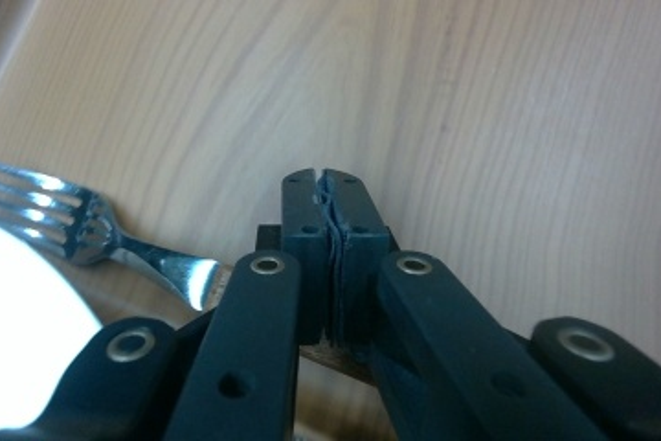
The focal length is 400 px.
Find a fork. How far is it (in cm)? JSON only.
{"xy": [46, 208], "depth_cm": 13.2}
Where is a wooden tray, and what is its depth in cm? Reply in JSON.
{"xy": [496, 109], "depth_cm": 10.7}
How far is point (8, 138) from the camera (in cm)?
14.9
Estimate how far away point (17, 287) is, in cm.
10.2
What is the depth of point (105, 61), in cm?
14.6
